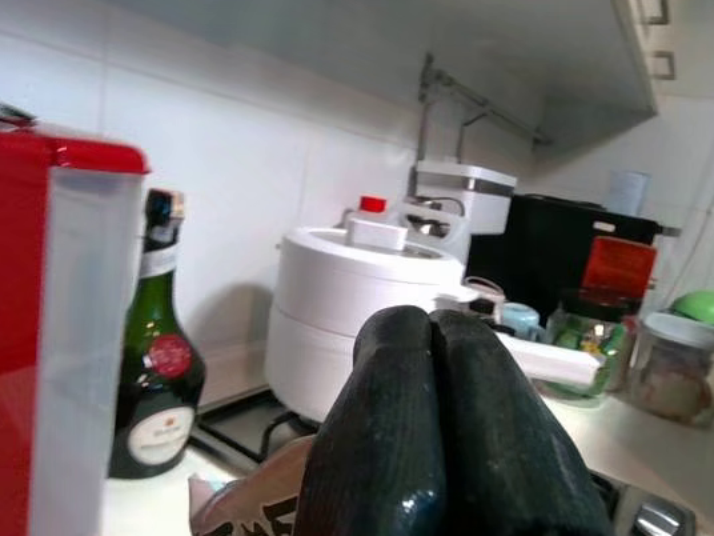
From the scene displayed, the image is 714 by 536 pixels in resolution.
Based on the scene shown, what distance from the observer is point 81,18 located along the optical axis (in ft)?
1.405

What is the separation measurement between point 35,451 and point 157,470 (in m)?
0.222

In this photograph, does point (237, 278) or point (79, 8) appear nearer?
point (79, 8)

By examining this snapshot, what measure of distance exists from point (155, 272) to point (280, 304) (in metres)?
0.123

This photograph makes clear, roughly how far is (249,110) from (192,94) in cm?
7.8

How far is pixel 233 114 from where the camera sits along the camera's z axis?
57.5 cm

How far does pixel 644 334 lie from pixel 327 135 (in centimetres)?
56.9

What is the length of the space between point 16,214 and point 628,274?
913 mm

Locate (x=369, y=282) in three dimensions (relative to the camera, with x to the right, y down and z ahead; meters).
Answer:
(0.011, 0.013, 0.464)

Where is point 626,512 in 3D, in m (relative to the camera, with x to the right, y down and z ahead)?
(0.245, 0.223, 0.469)

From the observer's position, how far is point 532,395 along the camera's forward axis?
0.068m

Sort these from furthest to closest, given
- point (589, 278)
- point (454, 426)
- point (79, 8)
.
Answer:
point (589, 278) → point (79, 8) → point (454, 426)

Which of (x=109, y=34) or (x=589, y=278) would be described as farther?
(x=589, y=278)

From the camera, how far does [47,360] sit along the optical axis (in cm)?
22.4

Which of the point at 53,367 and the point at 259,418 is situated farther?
the point at 259,418

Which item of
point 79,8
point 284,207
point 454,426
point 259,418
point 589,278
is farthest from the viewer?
point 589,278

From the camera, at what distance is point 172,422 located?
42.3cm

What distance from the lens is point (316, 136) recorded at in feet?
2.300

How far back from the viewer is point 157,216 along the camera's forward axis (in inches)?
16.03

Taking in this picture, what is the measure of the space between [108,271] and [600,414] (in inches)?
28.42

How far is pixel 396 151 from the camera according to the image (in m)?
0.860

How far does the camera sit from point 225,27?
53.9 centimetres

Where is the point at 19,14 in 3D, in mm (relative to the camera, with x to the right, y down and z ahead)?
(-241, -182, 393)
